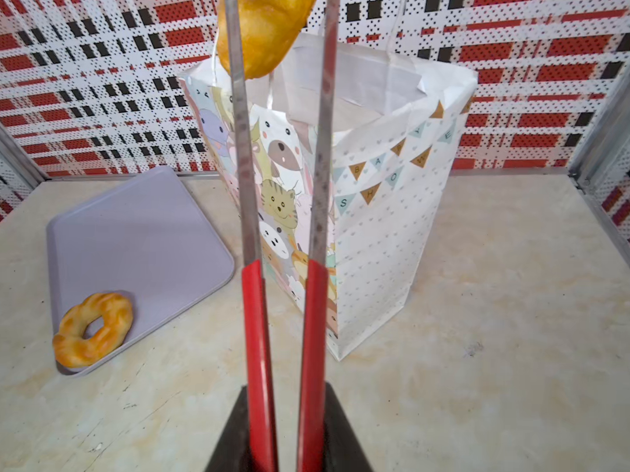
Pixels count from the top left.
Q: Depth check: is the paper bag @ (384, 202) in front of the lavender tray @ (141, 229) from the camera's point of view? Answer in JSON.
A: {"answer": true}
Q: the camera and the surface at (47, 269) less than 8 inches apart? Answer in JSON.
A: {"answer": false}
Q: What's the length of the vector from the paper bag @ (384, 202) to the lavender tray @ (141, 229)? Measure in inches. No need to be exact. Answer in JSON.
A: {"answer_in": 19}
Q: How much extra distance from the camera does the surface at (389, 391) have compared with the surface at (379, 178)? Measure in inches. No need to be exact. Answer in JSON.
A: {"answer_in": 5}
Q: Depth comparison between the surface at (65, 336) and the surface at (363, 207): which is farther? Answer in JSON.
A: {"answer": "surface at (65, 336)"}
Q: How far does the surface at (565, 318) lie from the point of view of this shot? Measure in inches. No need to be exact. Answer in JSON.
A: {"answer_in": 15}
